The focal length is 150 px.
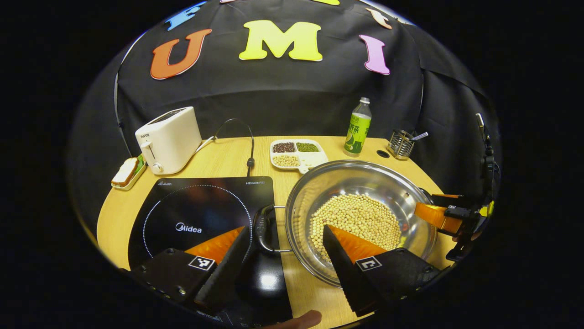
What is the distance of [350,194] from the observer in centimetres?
25.8

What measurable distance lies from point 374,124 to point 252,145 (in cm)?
56.0

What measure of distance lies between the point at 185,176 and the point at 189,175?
0.015 m

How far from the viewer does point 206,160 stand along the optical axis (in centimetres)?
37.4

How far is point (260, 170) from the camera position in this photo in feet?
1.119

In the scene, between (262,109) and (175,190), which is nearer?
(175,190)

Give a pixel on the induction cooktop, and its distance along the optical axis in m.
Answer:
(200, 214), 0.184 m

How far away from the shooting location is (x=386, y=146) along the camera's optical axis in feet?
1.632

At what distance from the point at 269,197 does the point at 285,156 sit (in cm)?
15.9

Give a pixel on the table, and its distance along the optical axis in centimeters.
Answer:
(219, 157), 38.7 centimeters

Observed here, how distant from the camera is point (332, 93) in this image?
0.520 meters

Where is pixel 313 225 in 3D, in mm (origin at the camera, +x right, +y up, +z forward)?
(35, -100, 202)

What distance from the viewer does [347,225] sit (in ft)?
0.671

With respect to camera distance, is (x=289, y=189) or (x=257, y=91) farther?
(x=257, y=91)

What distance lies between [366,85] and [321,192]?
1.916 ft

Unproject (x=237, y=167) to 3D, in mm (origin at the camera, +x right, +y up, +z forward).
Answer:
(-133, -1, 349)

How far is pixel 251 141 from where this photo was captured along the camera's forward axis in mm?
478

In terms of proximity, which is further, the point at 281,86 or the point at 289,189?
the point at 281,86

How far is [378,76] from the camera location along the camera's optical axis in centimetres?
44.5

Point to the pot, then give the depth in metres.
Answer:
(360, 183), 0.262 metres
